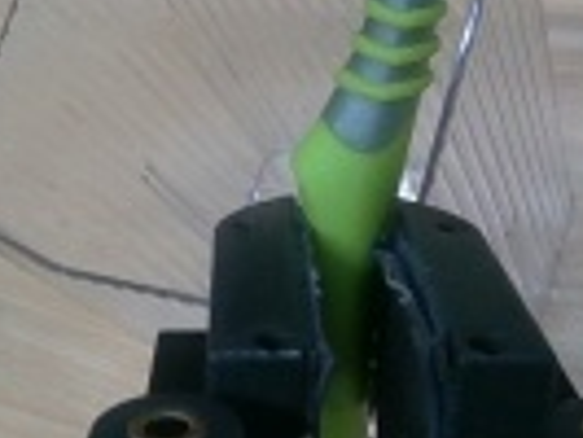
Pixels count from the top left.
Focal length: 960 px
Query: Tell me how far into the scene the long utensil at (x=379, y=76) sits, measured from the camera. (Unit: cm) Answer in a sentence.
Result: The long utensil at (x=379, y=76) sits about 9.0 cm away.
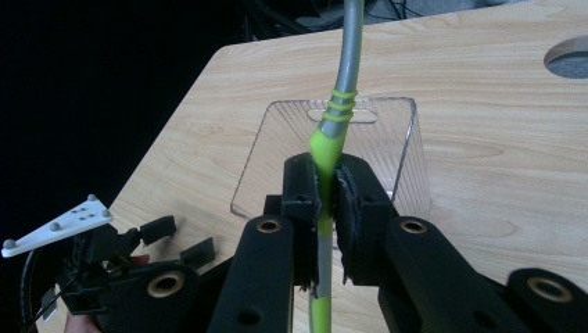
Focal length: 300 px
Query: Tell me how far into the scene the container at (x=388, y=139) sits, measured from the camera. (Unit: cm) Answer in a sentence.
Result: The container at (x=388, y=139) sits about 21.4 cm away.
